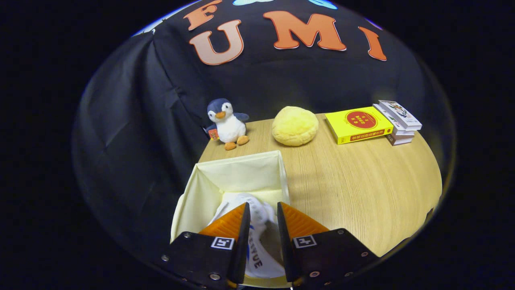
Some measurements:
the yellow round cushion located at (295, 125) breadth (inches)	6
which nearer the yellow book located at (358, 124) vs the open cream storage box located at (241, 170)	open cream storage box
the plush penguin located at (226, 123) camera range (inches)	18
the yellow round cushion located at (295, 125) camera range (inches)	15
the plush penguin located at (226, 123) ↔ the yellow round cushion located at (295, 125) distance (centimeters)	25
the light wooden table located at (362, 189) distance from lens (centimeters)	27
